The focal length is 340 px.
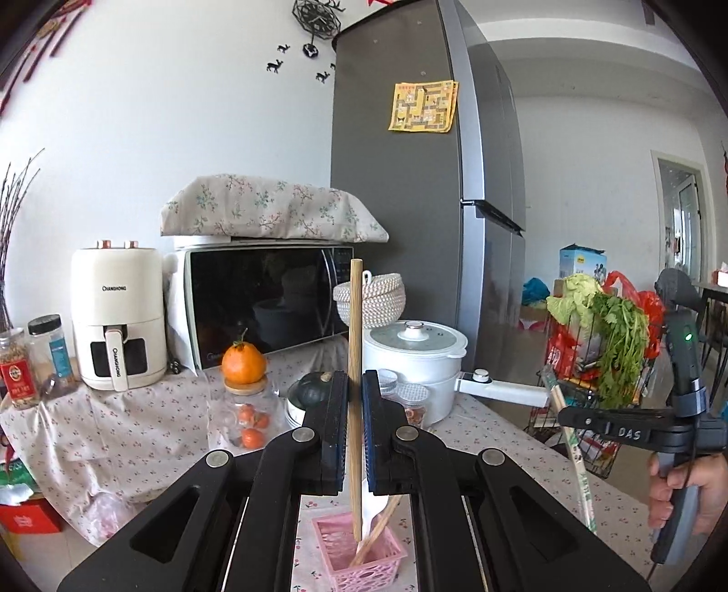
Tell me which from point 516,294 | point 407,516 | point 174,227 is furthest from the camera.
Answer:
point 516,294

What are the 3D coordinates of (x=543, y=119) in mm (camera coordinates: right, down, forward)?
(2018, -2013, 1975)

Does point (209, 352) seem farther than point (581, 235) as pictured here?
No

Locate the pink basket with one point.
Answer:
(339, 569)

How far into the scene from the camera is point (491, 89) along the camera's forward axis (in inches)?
28.37

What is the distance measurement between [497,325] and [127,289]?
3.659ft

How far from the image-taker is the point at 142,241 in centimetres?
60.8

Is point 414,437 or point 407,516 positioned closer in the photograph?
point 414,437

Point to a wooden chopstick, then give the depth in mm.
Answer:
[355,364], 119 mm

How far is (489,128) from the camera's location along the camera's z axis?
0.687 m

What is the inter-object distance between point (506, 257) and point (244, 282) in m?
0.894

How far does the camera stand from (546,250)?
2.323 metres

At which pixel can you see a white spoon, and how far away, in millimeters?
(369, 504), 237 millimeters

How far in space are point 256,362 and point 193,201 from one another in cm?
30.8

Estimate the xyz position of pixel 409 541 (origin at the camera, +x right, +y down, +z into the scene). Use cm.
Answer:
(7.4, 31.7, 27.6)

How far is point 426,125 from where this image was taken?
722 mm

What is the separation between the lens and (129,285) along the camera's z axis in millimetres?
415

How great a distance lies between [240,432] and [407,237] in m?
0.712

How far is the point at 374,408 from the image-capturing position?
0.272 ft

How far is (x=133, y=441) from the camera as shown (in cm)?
40.0
